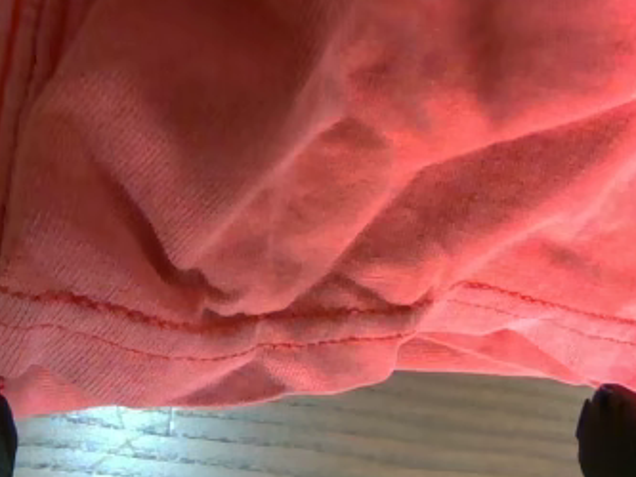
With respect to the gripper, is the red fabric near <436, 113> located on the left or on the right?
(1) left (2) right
(2) right

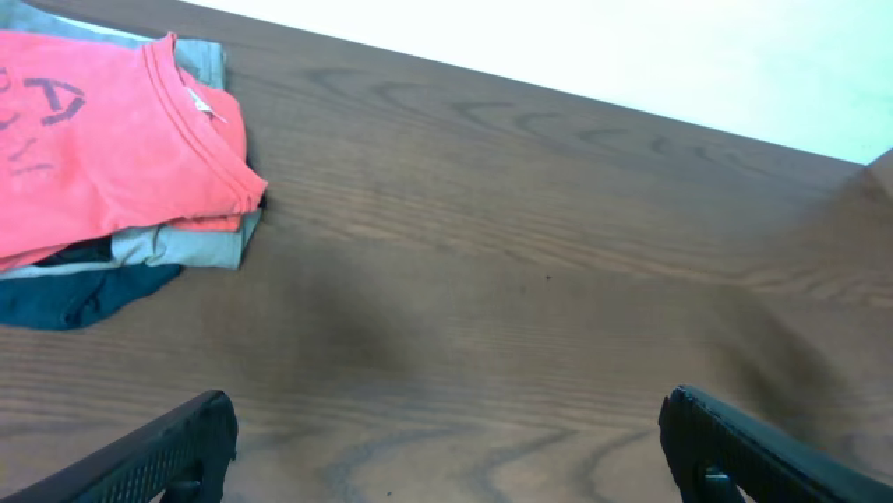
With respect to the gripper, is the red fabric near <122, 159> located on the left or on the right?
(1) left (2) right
(1) left

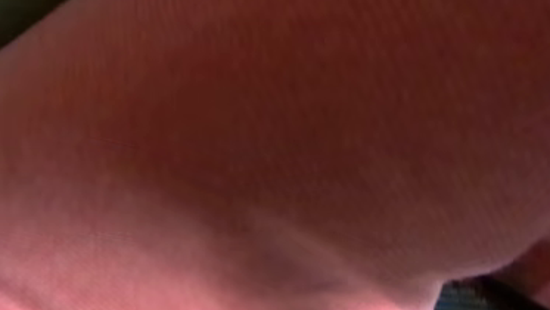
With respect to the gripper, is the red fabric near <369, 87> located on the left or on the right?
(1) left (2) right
(2) right

